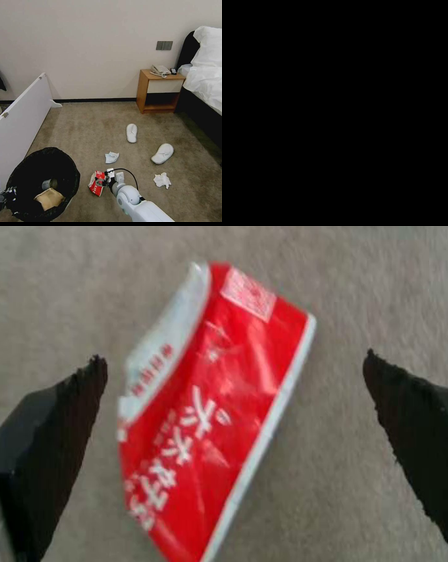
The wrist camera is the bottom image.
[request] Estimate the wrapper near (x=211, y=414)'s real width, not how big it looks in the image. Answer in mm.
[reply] That'd be about 94 mm.
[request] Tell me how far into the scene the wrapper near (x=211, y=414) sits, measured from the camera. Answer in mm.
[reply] Around 210 mm.
